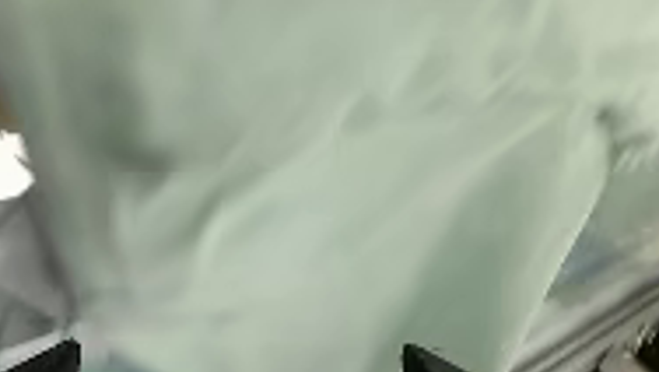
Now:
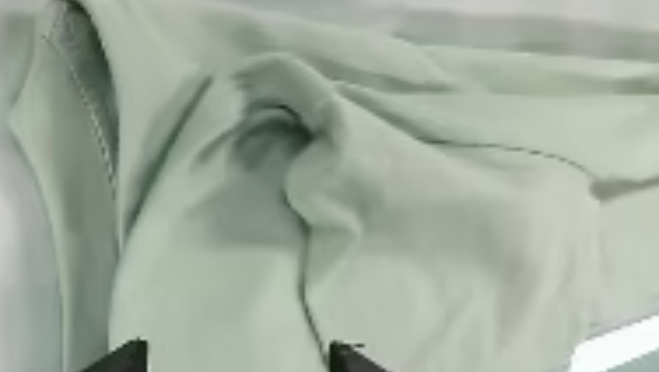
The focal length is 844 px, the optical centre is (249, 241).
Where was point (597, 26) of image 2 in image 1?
out of view
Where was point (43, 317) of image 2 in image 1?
out of view
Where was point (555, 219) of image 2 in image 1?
out of view
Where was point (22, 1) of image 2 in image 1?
out of view
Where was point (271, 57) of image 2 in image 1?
out of view
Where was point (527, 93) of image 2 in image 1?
out of view
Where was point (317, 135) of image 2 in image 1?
out of view
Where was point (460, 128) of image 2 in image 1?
out of view
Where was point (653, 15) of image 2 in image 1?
out of view
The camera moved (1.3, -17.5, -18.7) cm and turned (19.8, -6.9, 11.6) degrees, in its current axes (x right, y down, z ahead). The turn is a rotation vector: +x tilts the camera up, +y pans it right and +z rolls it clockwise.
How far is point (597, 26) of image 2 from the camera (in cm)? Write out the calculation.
Match in image 1: out of view, so can't triangulate
Depth ≈ 40.4 cm
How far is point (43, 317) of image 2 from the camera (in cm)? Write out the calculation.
Match in image 1: out of view, so can't triangulate
Depth ≈ 25.0 cm
